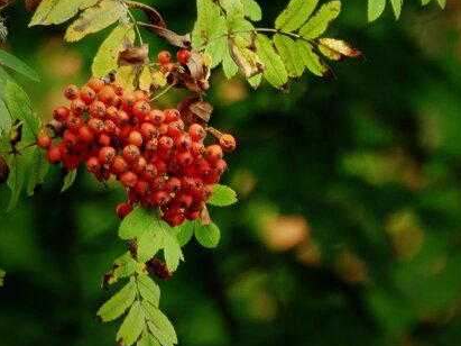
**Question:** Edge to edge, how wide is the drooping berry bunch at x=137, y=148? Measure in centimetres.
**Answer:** roughly 9.1 cm

